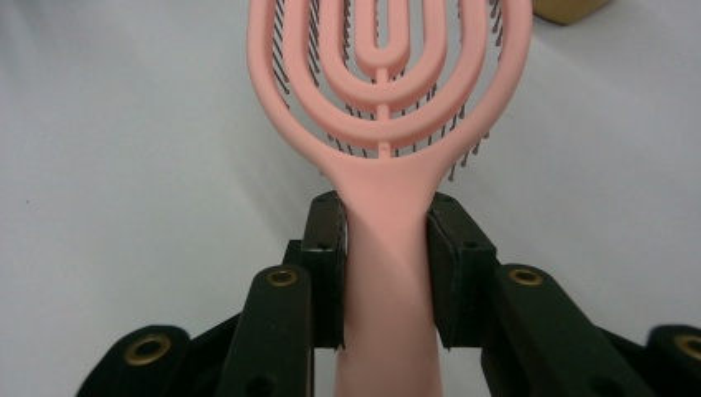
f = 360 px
- Is point column 700, row 283 nearer to the point the photo was taken from than point column 129, row 43? Write 1 for yes and 0 for no.
- 1
- Camera-wise, point column 90, row 111 or point column 63, row 316, which is closer?
- Point column 63, row 316 sits closer.
- i need the depth for point column 505, row 277
- It's roughly 6.5 cm from the lens.
- For this image, determine the depth of point column 445, row 290.
- Point column 445, row 290 sits about 6.9 cm away.
- Find the distance between point column 534, row 301 and the camera.
- Around 5.9 cm.
- What distance separates point column 63, row 316 from point column 129, row 43?
- My estimate is 16.3 cm.
- Distance from point column 505, row 277 to point column 445, row 290?
- approx 1.1 cm
- From point column 534, row 301, how far is point column 700, row 283?
- 13.6 cm
